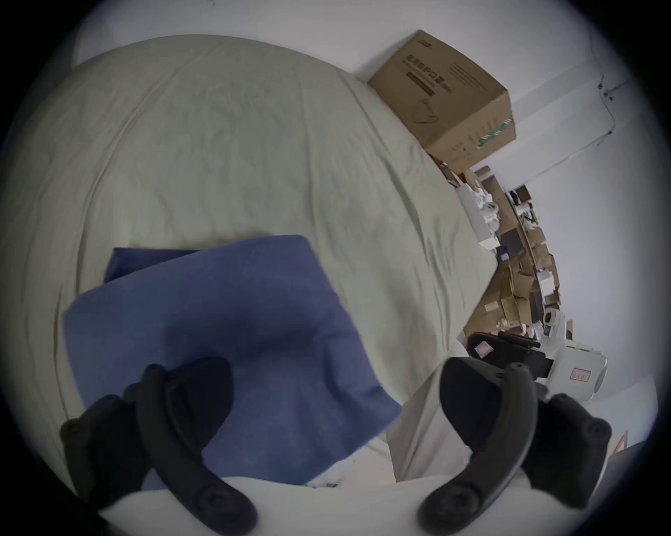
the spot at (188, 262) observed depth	12cm
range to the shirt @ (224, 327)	12cm
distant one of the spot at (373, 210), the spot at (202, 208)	The spot at (373, 210)
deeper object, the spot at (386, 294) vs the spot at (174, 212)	The spot at (386, 294)
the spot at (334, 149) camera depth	30cm
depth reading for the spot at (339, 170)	29cm
